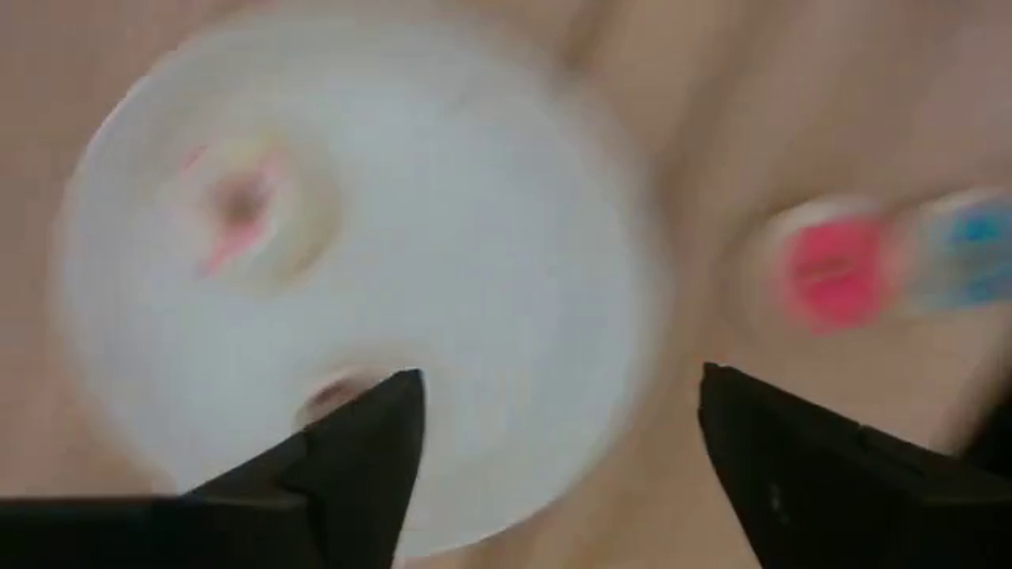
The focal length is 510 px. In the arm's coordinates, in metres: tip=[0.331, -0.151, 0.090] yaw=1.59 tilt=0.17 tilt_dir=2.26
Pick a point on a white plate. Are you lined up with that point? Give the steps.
White plate: at (476, 237)
Spot straight below the gripper: (507, 287)
Gap right in the image ≈ -0.012 m
Gap up in the image ≈ 0.018 m
Image right, in the arm's axes = (cos(yaw), sin(yaw)) = (cos(1.59), sin(1.59)) = (-0.019, 1.000)
Image up, in the arm's axes = (-sin(yaw), cos(yaw)) = (-1.000, -0.019)
Move = gap right × image right + gap up × image up = -0.012 × (-0.019, 1.000) + 0.018 × (-1.000, -0.019) = (-0.018, -0.012) m
Goal = tip + move = (0.331, -0.151) + (-0.018, -0.012) = (0.313, -0.163) m
Distance to move = √((-0.018)² + (-0.012)²) = 0.022 m
Lined up (within 0.02 m)? 0.022 ≥ 0.02, so no
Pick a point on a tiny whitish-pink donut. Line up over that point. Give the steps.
Tiny whitish-pink donut: at (239, 196)
Spot straight below the gripper: (507, 287)
Gap right in the image ≈ -0.090 m
Gap up in the image ≈ 0.034 m
Image right, in the arm's axes = (cos(yaw), sin(yaw)) = (cos(1.59), sin(1.59)) = (-0.019, 1.000)
Image up, in the arm's axes = (-sin(yaw), cos(yaw)) = (-1.000, -0.019)
Move = gap right × image right + gap up × image up = -0.090 × (-0.019, 1.000) + 0.034 × (-1.000, -0.019) = (-0.032, -0.091) m
Goal = tip + move = (0.331, -0.151) + (-0.032, -0.091) = (0.299, -0.242) m
Distance to move = √((-0.032)² + (-0.091)²) = 0.096 m
Lined up already (within 0.02 m)? 0.096 ≥ 0.02, so no
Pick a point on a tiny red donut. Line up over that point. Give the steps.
Tiny red donut: at (830, 269)
Spot straight below the gripper: (507, 287)
Gap right in the image ≈ 0.124 m
Gap up in the image ≈ 0.005 m
Image right, in the arm's axes = (cos(yaw), sin(yaw)) = (cos(1.59), sin(1.59)) = (-0.019, 1.000)
Image up, in the arm's axes = (-sin(yaw), cos(yaw)) = (-1.000, -0.019)
Move = gap right × image right + gap up × image up = 0.124 × (-0.019, 1.000) + 0.005 × (-1.000, -0.019) = (-0.007, 0.124) m
Goal = tip + move = (0.331, -0.151) + (-0.007, 0.124) = (0.324, -0.027) m
Distance to move = √((-0.007)² + 0.124²) = 0.124 m
Lined up already (within 0.02 m)? 0.124 ≥ 0.02, so no
